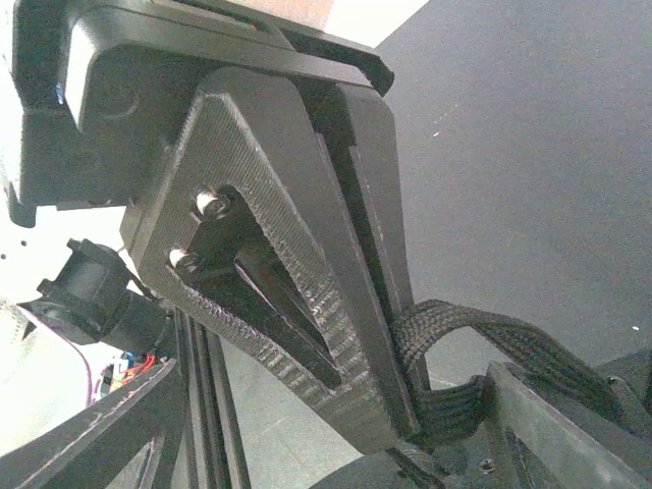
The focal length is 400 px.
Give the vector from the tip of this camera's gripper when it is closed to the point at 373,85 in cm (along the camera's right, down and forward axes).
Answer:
(1.4, -8.5, 3.3)

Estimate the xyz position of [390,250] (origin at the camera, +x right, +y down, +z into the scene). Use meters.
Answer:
(0.015, 0.001, 0.089)

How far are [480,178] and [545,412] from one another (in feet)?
1.005

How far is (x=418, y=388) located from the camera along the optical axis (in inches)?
3.32

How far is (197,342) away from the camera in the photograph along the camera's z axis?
43.7 cm

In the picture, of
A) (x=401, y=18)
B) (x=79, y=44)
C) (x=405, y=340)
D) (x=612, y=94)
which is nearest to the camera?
(x=79, y=44)

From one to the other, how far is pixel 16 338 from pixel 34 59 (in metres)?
0.870

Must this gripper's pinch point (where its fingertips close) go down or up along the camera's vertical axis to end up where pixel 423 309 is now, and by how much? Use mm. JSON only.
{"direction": "up", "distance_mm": 20}

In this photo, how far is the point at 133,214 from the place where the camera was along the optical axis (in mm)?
103

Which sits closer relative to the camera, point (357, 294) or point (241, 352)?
point (357, 294)

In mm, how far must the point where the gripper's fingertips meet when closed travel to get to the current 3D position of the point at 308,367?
9

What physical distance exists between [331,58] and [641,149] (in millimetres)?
275

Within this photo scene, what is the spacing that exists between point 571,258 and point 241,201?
0.251 metres

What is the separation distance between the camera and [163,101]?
0.070m

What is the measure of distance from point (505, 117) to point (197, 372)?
1.281ft

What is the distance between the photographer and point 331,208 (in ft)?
0.260

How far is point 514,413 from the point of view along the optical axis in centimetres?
7.9

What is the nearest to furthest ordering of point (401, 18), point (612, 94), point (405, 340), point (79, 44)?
point (79, 44), point (405, 340), point (612, 94), point (401, 18)

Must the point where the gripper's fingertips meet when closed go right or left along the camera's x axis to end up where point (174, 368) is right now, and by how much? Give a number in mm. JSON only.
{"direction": "left", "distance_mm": 37}

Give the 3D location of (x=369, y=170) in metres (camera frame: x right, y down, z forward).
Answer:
(0.011, -0.017, 0.090)

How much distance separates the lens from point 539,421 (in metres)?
0.070

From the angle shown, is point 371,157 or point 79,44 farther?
point 371,157

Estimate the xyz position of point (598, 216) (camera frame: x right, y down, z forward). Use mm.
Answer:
(186, -20, 266)

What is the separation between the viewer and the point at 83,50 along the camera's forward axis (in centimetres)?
6.1

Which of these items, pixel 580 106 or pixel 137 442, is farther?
pixel 580 106

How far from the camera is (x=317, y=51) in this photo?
108 mm

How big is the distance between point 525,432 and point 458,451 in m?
0.137
